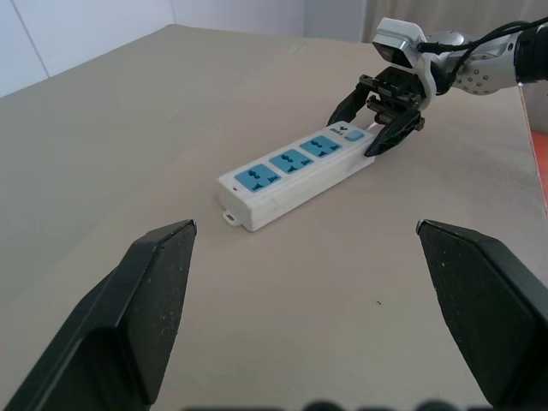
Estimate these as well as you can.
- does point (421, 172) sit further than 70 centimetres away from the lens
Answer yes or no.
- no
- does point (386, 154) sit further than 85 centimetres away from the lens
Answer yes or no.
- no
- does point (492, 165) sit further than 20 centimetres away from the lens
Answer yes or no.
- yes
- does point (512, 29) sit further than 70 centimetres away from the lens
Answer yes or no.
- no
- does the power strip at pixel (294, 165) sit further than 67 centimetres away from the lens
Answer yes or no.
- no
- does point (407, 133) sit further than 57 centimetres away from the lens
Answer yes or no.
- no
